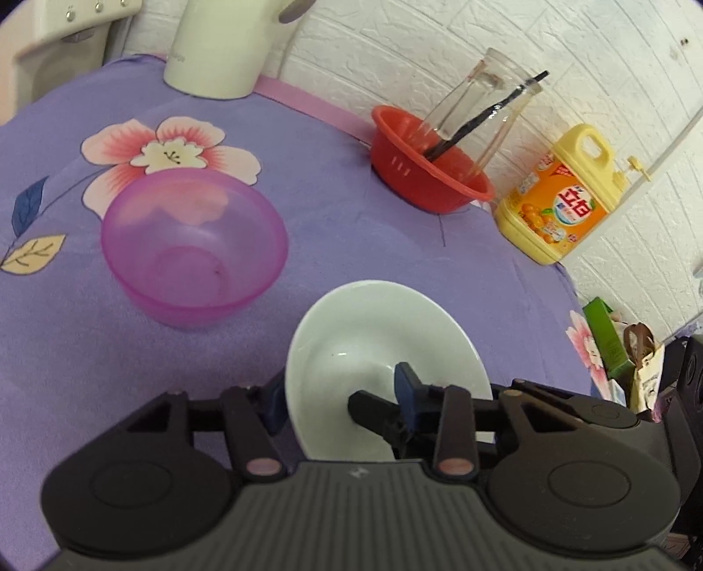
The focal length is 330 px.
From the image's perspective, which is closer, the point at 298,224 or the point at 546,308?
the point at 298,224

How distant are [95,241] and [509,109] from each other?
40.9 cm

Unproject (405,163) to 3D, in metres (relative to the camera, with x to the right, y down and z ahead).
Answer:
(0.046, -0.139, 0.331)

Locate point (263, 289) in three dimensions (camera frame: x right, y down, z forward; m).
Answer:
(-0.046, -0.001, 0.147)

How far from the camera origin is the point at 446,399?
0.10 m

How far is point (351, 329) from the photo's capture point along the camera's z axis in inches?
6.63

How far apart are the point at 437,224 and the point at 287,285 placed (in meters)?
0.23

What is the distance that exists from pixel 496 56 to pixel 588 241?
50.0 cm

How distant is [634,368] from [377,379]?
792 mm

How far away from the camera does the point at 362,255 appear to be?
269mm

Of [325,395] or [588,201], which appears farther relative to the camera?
[588,201]

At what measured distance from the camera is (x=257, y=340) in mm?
178

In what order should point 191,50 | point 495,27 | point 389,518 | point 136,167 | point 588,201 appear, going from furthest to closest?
point 588,201, point 495,27, point 191,50, point 136,167, point 389,518

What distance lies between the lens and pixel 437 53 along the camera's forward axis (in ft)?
1.21

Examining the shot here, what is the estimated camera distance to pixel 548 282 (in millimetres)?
479

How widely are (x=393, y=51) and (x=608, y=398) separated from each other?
595mm

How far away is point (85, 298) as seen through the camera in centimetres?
13.0

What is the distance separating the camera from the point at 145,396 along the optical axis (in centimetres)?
12.6

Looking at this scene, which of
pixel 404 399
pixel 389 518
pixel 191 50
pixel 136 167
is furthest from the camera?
pixel 191 50

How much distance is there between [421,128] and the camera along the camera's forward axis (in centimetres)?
34.7

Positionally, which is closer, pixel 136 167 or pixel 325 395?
pixel 325 395

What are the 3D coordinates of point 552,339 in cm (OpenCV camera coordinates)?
(24.0, 6.0, 36.5)

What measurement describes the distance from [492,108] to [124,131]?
0.38 metres
